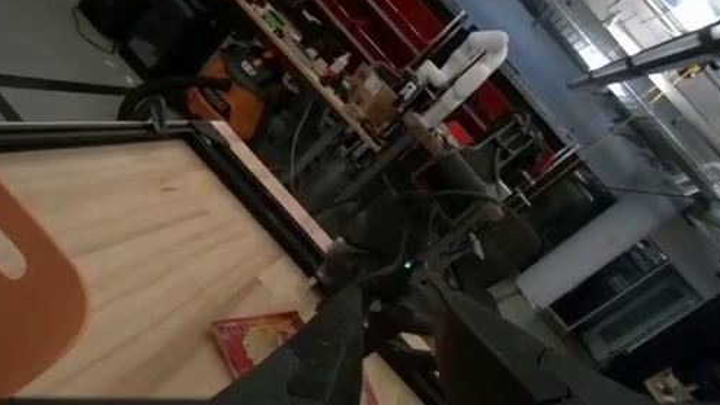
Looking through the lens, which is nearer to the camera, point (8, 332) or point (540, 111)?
point (8, 332)

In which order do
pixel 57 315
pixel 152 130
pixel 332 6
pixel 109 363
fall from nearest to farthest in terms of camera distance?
pixel 57 315
pixel 109 363
pixel 152 130
pixel 332 6

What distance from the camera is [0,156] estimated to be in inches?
17.72

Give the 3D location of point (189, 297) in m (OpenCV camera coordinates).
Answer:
(-0.188, 0.106, 0.516)

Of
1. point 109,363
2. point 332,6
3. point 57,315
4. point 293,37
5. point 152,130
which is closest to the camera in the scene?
point 57,315

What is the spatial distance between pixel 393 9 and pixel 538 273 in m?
3.07

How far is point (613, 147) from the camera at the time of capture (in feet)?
15.34

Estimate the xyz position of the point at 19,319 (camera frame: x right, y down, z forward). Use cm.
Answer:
(-20.8, 7.2, 28.2)

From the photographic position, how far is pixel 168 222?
58.2cm

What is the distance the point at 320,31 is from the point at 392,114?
0.87 m

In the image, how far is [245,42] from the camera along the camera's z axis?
297.2 centimetres

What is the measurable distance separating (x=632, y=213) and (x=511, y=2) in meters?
2.42

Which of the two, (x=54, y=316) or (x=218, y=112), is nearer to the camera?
(x=54, y=316)

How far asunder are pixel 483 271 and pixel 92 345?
3.42 meters

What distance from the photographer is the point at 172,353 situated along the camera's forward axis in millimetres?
441

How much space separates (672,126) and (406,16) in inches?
103.38

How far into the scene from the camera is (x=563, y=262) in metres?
4.99

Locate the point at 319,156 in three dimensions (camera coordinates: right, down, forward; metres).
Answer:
(-0.291, -0.324, 3.397)

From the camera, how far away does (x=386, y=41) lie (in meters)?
4.18

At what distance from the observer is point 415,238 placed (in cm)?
49.2

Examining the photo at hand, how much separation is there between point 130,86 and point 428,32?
2.54 metres

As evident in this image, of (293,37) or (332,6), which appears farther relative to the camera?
(332,6)

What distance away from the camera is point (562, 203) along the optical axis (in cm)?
486.2
